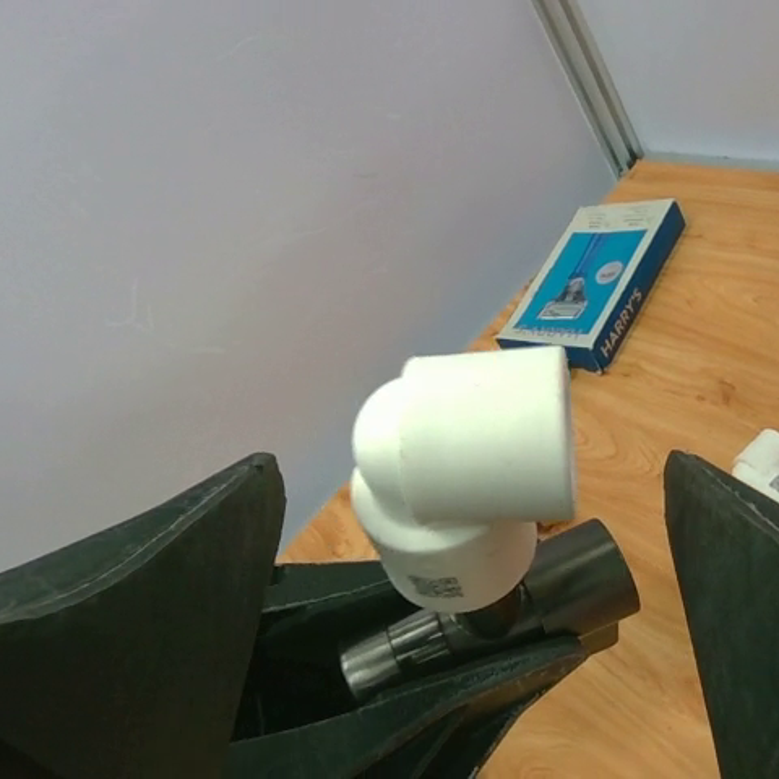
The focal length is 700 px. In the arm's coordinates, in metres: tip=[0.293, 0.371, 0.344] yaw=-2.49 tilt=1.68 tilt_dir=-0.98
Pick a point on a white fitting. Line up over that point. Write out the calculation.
White fitting: at (463, 447)
Spot straight below the gripper: (578, 610)
Gap right in the picture: about 0.016 m (as if seen from straight overhead; perspective puts the point's pixel left of the landing spot)
Gap up in the picture: about -0.015 m (as if seen from straight overhead; perspective puts the point's pixel above the landing spot)
Picture right, in the arm's axes = (cos(yaw), sin(yaw)) = (cos(-2.49), sin(-2.49)) = (-0.795, -0.606)
Picture up, in the arm's axes = (-sin(yaw), cos(yaw)) = (0.606, -0.795)
Move = gap right * picture right + gap up * picture up = 0.016 * (-0.795, -0.606) + (-0.015) * (0.606, -0.795) = (-0.022, 0.002) m
Target = tip + move = (0.293, 0.371) + (-0.022, 0.002) = (0.271, 0.373) m
Distance to move = sqrt((-0.022)^2 + 0.002^2) = 0.022 m
Lined up to begin with (within 0.02 m)? 0.022 >= 0.02, so no
